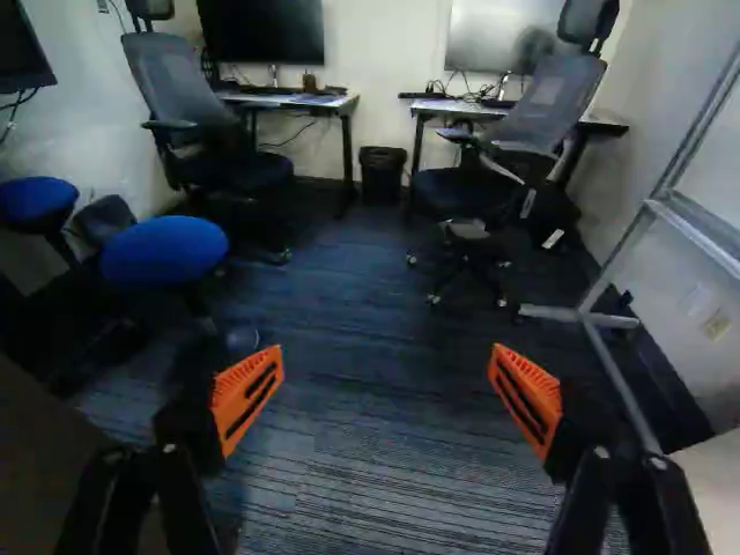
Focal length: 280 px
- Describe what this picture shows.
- A robot's gripper fingers reach into an office room with a dark striped carpet, two desks with screens behind them, office chairs, blue stools and a metal frame on the right.
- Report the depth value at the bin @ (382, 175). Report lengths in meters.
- 2.2 meters.
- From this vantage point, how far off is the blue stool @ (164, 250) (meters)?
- 0.8 meters.
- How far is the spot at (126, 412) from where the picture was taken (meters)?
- 1.0 meters.
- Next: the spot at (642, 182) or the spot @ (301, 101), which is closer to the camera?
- The spot at (642, 182).
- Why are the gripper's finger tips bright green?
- The gripper's finger tips are orange, not green.
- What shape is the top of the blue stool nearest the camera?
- Rounded, like an oval
